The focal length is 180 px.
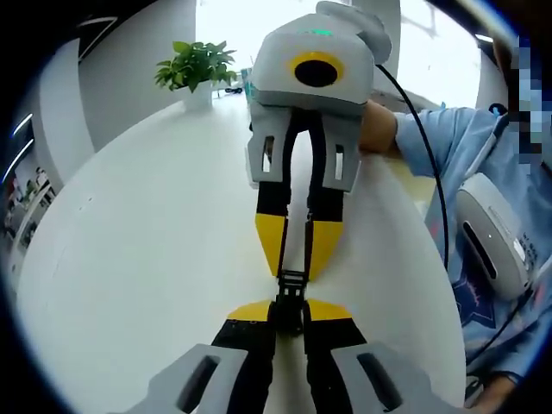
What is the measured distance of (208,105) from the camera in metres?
0.66

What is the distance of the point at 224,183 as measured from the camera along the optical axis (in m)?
0.23

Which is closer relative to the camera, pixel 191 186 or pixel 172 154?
pixel 191 186

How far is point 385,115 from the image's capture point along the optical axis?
244 mm

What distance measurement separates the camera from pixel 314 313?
0.09 m

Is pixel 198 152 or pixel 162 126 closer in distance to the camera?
pixel 198 152

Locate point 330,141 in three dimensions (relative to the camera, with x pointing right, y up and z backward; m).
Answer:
(0.032, 0.051, -0.114)

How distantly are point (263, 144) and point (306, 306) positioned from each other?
0.349ft

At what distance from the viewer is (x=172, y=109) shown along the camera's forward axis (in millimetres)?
809

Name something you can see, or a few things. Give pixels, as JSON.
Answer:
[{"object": "potted plant", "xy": [195, 69]}]

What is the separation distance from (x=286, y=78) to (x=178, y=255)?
0.17 m

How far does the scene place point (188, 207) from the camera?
20.2 cm

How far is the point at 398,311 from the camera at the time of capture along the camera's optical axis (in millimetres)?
115

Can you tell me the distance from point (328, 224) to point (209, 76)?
2.563 feet

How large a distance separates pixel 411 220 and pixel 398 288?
0.10 m

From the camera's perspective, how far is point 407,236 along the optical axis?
0.553 ft

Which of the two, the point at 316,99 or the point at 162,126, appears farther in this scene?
the point at 162,126

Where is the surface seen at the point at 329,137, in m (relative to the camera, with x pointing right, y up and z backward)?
(0.031, 0.054, -0.114)
